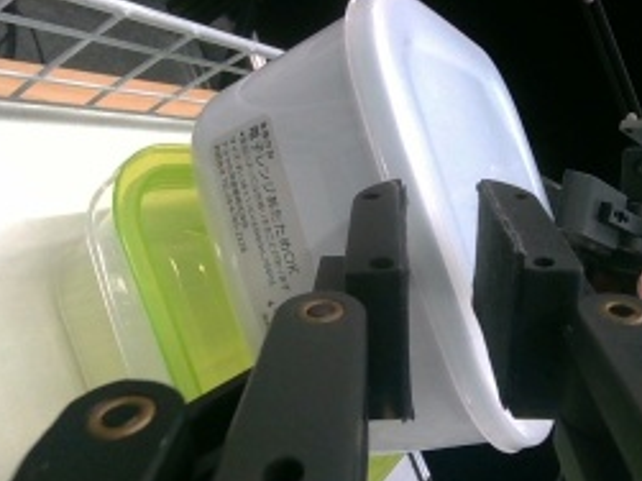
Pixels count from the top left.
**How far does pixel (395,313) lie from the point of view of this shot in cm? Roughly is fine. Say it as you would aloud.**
eight centimetres

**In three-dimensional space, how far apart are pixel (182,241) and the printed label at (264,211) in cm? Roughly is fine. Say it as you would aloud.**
three centimetres

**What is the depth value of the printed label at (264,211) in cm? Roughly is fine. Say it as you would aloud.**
thirteen centimetres

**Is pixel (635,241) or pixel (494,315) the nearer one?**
pixel (494,315)

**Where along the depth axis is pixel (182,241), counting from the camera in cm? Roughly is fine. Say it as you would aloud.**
fifteen centimetres

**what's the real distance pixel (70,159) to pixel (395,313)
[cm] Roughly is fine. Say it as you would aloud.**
fourteen centimetres

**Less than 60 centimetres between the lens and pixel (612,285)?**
yes

